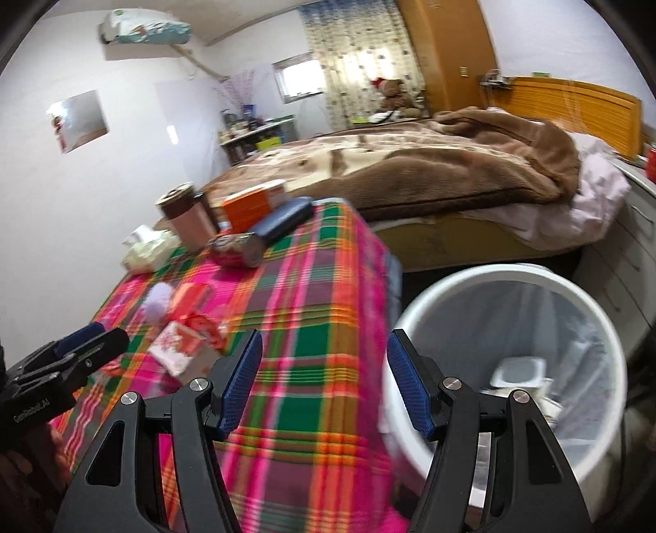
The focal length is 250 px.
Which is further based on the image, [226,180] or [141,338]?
[226,180]

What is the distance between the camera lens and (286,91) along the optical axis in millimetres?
2241

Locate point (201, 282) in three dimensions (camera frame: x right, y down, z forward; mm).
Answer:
(-193, 17, 374)

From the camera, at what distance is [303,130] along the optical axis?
2492 mm

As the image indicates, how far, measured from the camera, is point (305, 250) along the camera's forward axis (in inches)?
14.05

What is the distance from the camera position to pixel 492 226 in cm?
53.3

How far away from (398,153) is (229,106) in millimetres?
2559

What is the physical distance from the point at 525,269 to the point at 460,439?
0.249 metres

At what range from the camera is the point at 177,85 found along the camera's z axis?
1552 mm

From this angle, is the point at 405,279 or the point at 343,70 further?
the point at 343,70

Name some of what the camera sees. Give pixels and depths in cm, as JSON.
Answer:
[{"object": "white bin", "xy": [418, 311], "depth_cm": 21.9}]

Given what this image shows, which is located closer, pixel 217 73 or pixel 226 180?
pixel 226 180

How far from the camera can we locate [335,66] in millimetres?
1935

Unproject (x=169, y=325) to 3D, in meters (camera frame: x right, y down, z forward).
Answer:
(-0.174, 0.061, 0.247)

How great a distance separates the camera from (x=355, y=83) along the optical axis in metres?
2.029

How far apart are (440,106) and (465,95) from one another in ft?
1.013

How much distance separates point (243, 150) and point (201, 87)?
89.2cm

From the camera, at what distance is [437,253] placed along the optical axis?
24.47 inches
